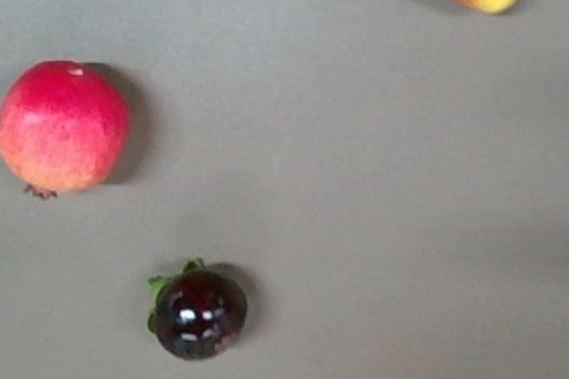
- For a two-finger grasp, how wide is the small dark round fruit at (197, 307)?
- 0.063 meters
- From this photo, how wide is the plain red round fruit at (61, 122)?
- 0.075 meters
